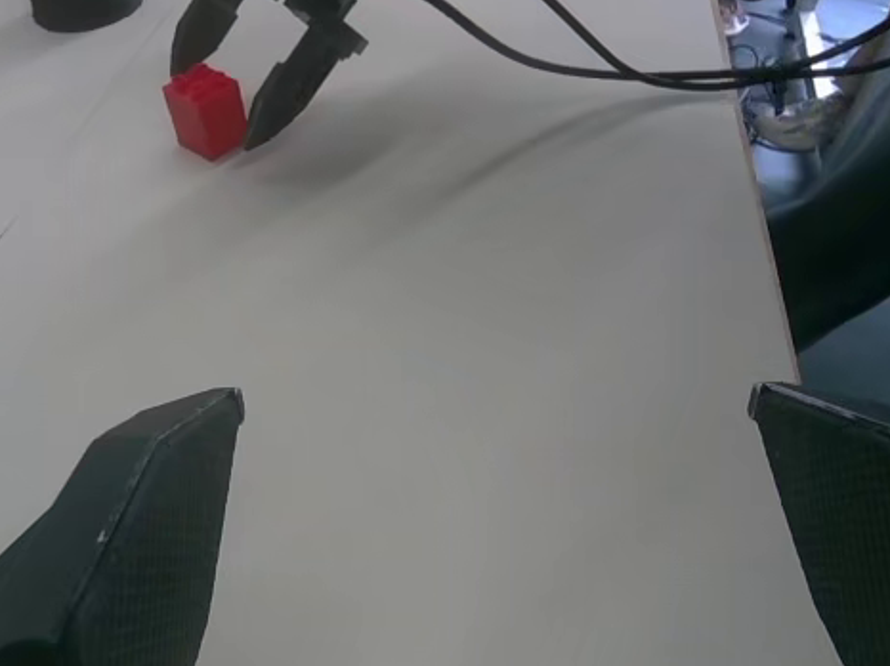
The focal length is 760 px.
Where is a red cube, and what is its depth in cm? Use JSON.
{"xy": [205, 100], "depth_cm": 39.6}
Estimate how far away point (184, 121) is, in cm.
41.4
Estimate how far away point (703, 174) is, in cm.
38.4
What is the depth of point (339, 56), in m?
0.384
